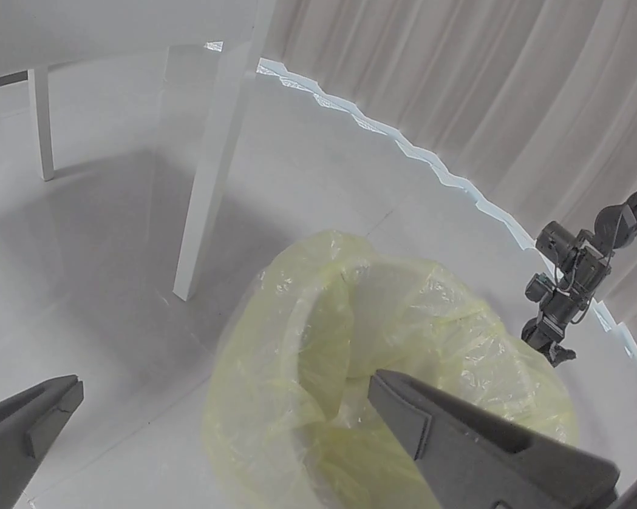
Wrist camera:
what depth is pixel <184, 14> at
around 12.9cm
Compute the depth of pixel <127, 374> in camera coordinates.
around 32.2cm
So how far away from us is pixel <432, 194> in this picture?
around 109.6cm
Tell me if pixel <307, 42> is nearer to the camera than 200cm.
yes
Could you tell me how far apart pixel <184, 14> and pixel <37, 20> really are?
around 8.6cm
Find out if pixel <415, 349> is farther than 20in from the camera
no
